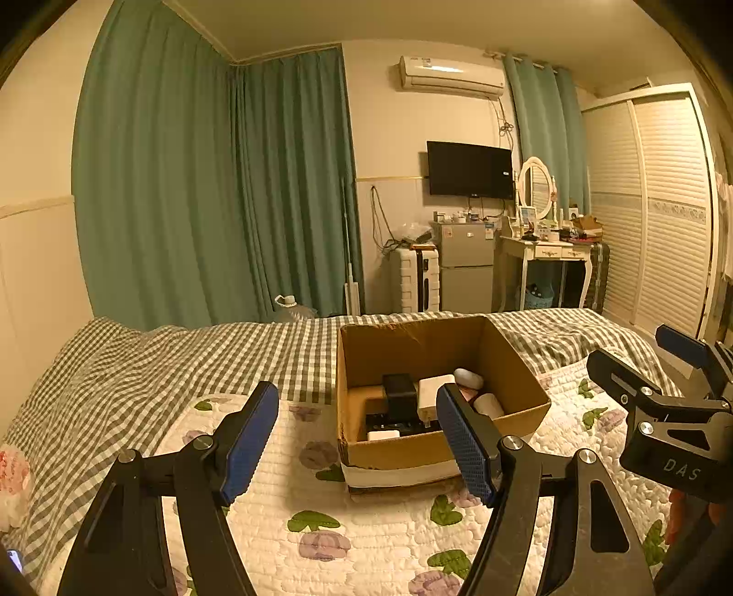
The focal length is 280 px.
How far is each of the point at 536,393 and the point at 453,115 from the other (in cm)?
230.1

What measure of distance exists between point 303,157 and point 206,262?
1.12m

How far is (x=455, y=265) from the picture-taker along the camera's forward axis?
178.4 cm

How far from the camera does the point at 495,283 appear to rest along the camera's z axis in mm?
2082

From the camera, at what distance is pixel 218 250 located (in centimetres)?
167.4

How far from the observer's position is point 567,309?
1.882ft

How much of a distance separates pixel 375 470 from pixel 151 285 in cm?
127.7

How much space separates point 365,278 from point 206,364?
1863mm

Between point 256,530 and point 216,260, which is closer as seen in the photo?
point 256,530

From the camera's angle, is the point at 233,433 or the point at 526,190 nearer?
the point at 233,433

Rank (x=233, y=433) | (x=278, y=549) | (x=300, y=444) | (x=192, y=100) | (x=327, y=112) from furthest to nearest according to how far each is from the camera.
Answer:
(x=327, y=112) → (x=192, y=100) → (x=300, y=444) → (x=278, y=549) → (x=233, y=433)

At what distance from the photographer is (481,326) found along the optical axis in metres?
0.38

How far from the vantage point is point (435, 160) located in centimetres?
183.4

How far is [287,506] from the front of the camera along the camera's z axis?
244mm

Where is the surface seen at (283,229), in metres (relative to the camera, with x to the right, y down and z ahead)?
(-0.579, -0.674, 2.153)

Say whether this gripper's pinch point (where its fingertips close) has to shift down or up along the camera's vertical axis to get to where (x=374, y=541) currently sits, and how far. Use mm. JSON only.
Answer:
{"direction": "down", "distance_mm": 193}

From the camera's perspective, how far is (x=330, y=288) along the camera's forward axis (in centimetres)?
232.9

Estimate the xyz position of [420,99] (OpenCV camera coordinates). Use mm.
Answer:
(511, -1687, 1718)

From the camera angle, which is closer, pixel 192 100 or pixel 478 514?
pixel 478 514

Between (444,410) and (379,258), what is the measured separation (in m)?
2.13

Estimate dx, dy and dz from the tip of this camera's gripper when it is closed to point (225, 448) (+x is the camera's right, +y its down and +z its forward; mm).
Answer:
(-40, 6, -58)

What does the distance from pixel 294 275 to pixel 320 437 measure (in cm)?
205.4

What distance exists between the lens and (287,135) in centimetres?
187.8

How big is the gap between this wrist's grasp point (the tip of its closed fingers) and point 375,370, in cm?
27.9

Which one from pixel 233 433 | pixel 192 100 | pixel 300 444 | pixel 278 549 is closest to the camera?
pixel 233 433

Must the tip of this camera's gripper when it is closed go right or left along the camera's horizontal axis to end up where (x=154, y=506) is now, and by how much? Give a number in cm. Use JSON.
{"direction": "left", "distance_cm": 6.3}

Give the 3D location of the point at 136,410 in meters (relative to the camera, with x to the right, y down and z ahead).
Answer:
(-0.317, 0.140, 0.299)
